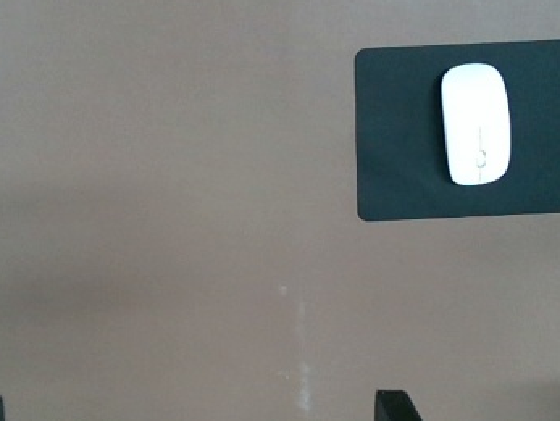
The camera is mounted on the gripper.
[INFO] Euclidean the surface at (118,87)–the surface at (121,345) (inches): 10.1
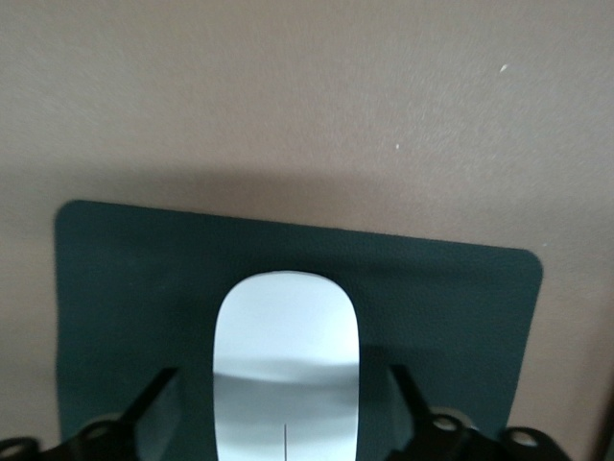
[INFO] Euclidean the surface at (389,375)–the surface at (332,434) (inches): 1.5
